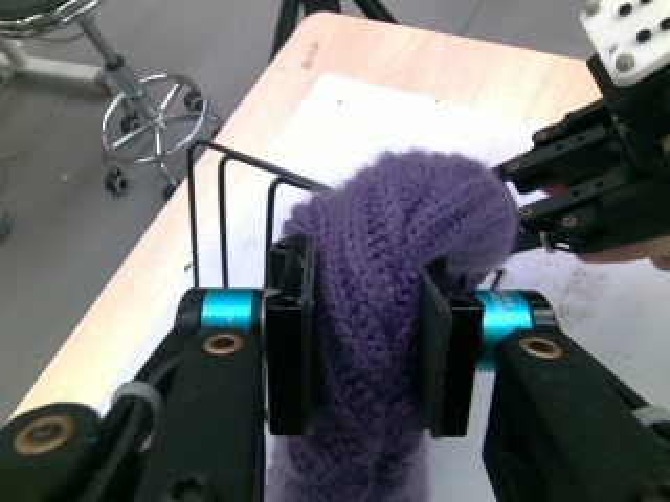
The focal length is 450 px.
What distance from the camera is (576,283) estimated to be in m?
0.347

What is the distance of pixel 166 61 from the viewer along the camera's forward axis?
1.520 meters

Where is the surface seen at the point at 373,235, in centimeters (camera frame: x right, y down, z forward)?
(0.8, -0.3, 9.3)

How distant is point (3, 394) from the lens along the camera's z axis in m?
1.060

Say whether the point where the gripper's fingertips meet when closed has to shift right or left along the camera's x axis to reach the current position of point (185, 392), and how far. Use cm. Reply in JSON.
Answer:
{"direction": "left", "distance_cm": 2.4}

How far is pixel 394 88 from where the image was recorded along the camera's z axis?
0.486m

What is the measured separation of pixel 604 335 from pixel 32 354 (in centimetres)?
124.3

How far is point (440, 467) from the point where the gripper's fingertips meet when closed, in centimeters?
24.4

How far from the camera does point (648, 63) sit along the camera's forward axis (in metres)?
0.162

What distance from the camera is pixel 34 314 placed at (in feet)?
3.773

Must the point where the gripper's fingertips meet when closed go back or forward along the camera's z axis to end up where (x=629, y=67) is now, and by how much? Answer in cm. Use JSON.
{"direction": "forward", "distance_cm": 5.0}

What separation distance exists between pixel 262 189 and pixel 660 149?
1.024 feet

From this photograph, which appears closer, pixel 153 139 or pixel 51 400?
pixel 51 400

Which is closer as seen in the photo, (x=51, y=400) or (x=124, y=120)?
(x=51, y=400)

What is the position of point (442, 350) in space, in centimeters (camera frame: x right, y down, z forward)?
(1.8, 1.7, 7.9)

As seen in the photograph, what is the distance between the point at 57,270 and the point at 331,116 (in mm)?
1081

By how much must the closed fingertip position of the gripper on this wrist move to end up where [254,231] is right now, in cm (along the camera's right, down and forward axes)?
(-7.8, -2.4, 29.7)

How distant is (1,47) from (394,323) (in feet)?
6.359

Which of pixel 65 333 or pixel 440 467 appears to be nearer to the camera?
pixel 440 467

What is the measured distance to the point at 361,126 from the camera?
443mm

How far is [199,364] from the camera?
6.4 centimetres

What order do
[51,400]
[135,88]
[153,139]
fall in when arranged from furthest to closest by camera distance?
[153,139]
[135,88]
[51,400]

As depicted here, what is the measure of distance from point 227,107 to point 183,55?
334mm

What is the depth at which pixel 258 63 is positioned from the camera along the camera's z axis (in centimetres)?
144.3

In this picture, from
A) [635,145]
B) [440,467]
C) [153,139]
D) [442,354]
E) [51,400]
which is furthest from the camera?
[153,139]

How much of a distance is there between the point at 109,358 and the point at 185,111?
1.113 meters

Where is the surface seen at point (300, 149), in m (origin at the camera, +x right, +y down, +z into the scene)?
(-0.034, -0.099, 0.442)
